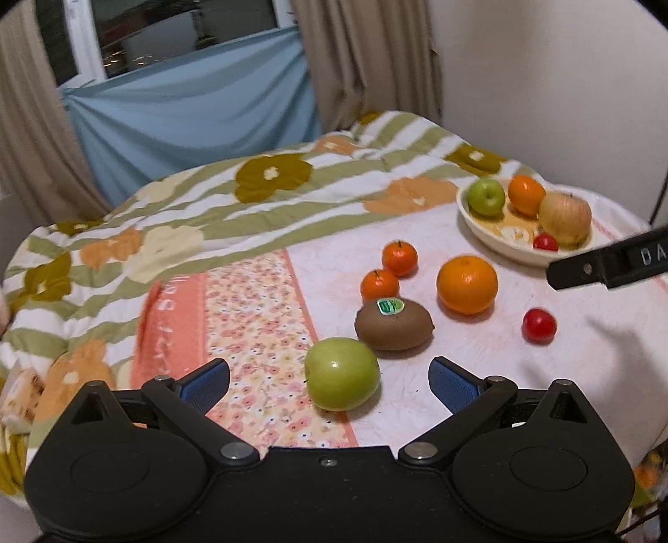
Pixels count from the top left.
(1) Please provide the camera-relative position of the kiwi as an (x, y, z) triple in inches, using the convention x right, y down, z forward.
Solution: (1.8, 1.0, 9.5)
